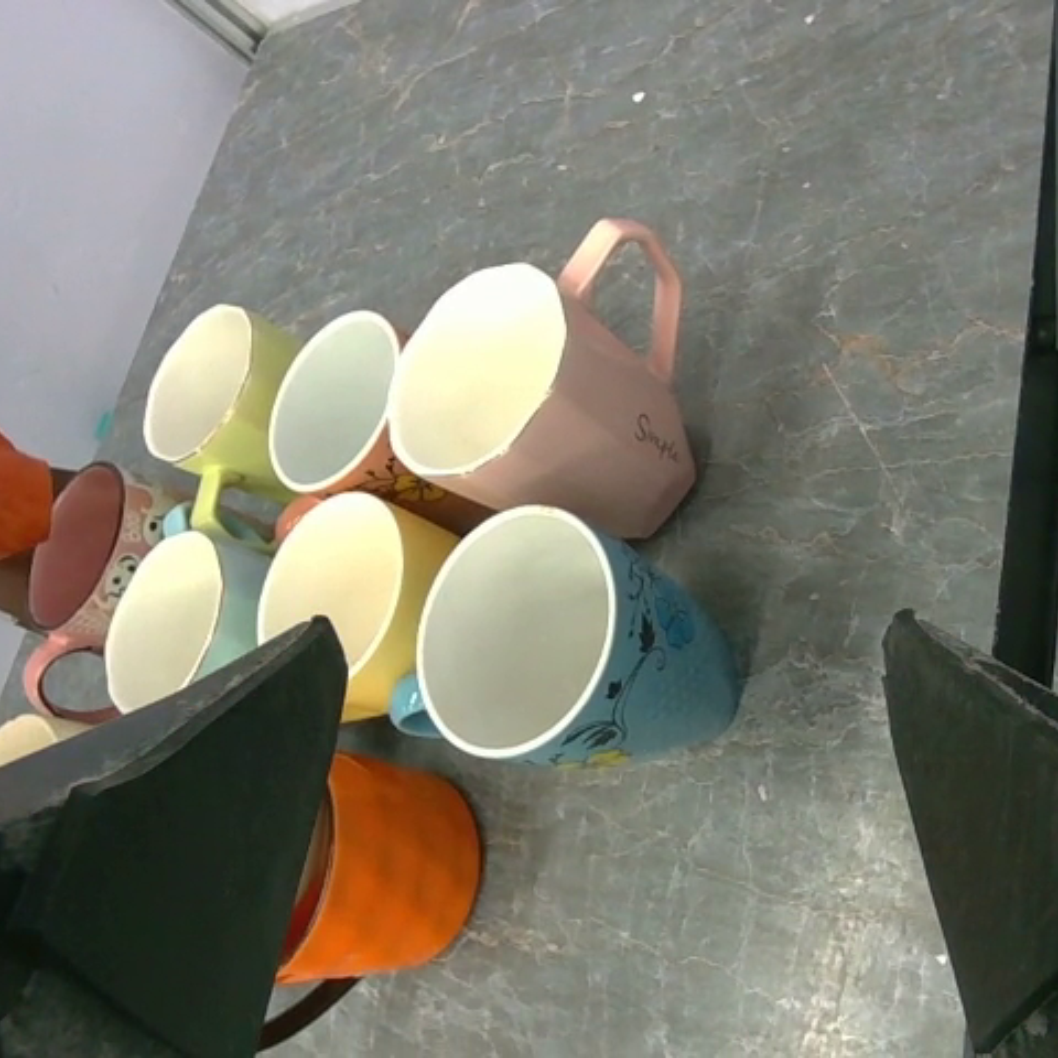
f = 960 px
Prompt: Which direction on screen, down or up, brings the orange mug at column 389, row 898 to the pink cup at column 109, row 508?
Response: up

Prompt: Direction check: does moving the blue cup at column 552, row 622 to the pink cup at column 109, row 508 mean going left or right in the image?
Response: left

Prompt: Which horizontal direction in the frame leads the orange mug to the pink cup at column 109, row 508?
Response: left

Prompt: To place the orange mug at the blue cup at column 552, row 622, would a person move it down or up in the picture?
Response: up

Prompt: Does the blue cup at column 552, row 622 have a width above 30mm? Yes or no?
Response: yes

